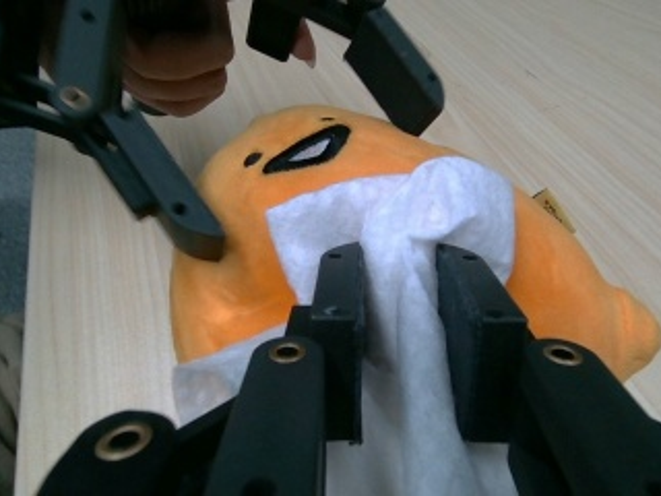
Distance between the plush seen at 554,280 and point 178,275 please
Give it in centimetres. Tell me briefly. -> About 9.2 centimetres.
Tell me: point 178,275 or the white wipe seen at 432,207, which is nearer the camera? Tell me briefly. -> I'd say the white wipe seen at 432,207.
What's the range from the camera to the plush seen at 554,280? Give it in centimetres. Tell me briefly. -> About 9.8 centimetres from the camera.
